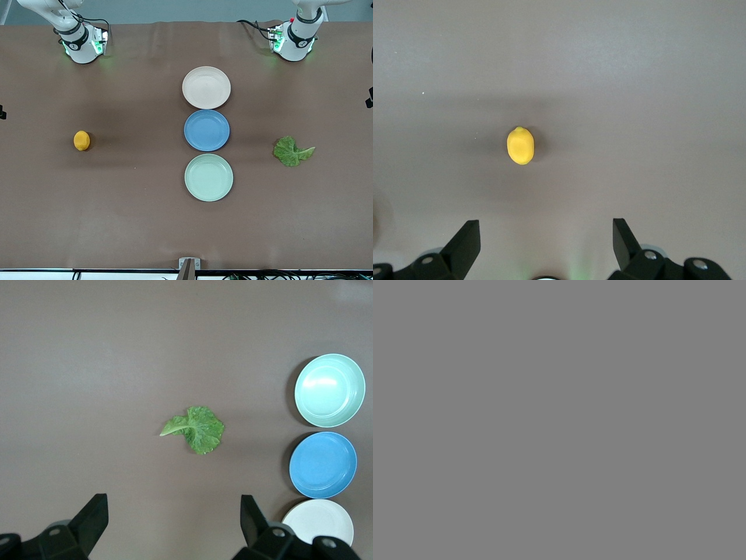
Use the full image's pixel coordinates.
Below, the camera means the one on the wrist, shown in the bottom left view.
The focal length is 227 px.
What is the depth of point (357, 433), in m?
0.655
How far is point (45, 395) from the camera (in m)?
0.596
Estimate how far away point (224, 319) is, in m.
0.593
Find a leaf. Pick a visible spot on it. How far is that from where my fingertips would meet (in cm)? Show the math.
Where the fingertips would meet: at (174, 507), depth ≈ 16.4 cm
Leaf: at (195, 429), depth ≈ 60.8 cm
Forward = object depth − fingertip depth = 60.8 − 16.4 = 44.4 cm
Right of the fingertips ≈ 3.0 cm
Down from the fingertips ≈ -4.3 cm
Straight-line distance = √(forward² + right² + down²) = √(44.4² + 3.0² + (-4.3)²) = 44.7 cm
